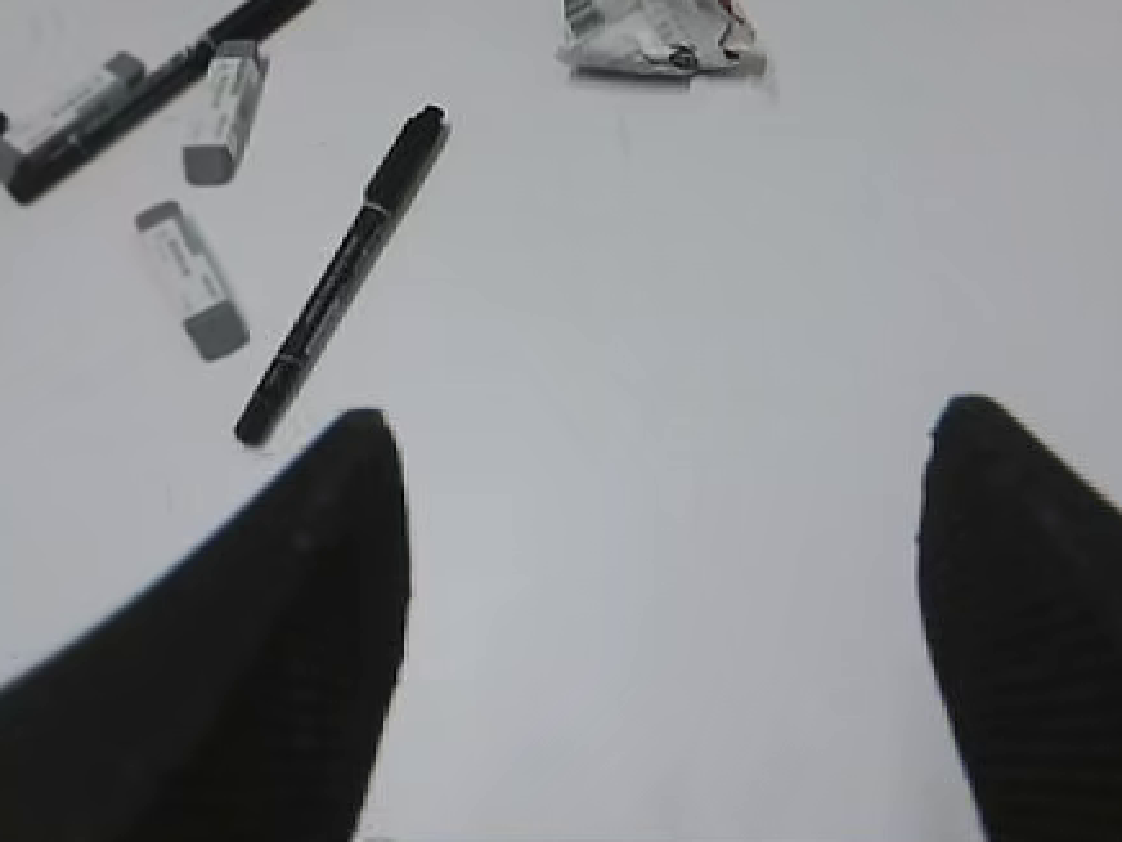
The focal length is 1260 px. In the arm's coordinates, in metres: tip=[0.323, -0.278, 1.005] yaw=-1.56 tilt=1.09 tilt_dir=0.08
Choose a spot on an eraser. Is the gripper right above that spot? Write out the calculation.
Eraser: pixel (181, 261)
Spot straight below the gripper: below the picture
Error right in the picture ≈ -0.175 m
Error up in the picture ≈ 0.191 m
Picture right, in the arm's axes = (cos(yaw), sin(yaw)) = (cos(-1.56), sin(-1.56)) = (0.011, -1.000)
Picture up, in the arm's axes = (-sin(yaw), cos(yaw)) = (1.000, 0.011)
Move = error right * picture right + error up * picture up = -0.175 * (0.011, -1.000) + 0.191 * (1.000, 0.011) = (0.189, 0.177) m
Target = tip + move = (0.323, -0.278) + (0.189, 0.177) = (0.512, -0.101) m
Length of the move = sqrt(0.189^2 + 0.177^2) = 0.259 m
Lined up (within 0.02 m)? 0.259 >= 0.02, so no
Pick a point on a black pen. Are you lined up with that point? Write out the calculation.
Black pen: pixel (400, 173)
Spot straight below the gripper: below the picture
Error right in the picture ≈ -0.110 m
Error up in the picture ≈ 0.223 m
Picture right, in the arm's axes = (cos(yaw), sin(yaw)) = (cos(-1.56), sin(-1.56)) = (0.011, -1.000)
Picture up, in the arm's axes = (-sin(yaw), cos(yaw)) = (1.000, 0.011)
Move = error right * picture right + error up * picture up = -0.110 * (0.011, -1.000) + 0.223 * (1.000, 0.011) = (0.222, 0.112) m
Target = tip + move = (0.323, -0.278) + (0.222, 0.112) = (0.545, -0.166) m
Length of the move = sqrt(0.222^2 + 0.112^2) = 0.249 m
Lined up (within 0.02 m)? 0.249 >= 0.02, so no
